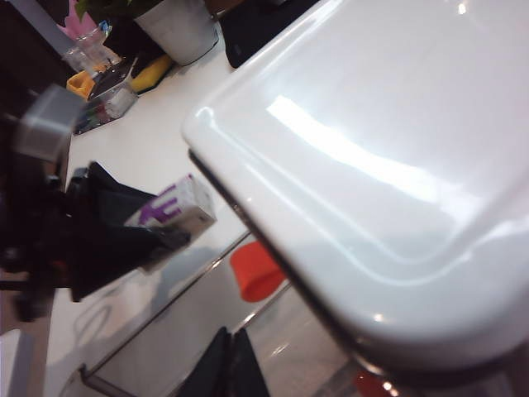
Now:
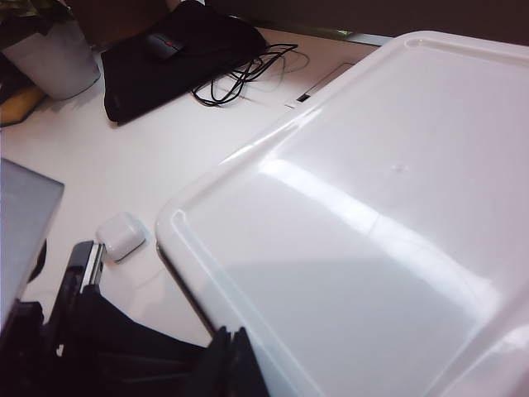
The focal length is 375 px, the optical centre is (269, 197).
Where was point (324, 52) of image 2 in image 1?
out of view
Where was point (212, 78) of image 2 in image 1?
hidden
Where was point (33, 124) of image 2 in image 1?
[165, 87]
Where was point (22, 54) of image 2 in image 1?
[153, 21]
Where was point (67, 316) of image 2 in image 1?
moved
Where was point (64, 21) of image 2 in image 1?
out of view
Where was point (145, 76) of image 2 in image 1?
[261, 24]
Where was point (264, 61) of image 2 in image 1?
out of view
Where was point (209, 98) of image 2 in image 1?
hidden
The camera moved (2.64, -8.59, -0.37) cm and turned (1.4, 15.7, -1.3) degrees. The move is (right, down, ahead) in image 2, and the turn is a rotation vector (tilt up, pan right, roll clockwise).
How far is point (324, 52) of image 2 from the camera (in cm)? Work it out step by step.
In image 1: out of view, so can't triangulate
Depth ≈ 57.8 cm
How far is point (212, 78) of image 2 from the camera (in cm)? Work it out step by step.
In image 1: hidden, so can't triangulate
Depth ≈ 63.4 cm
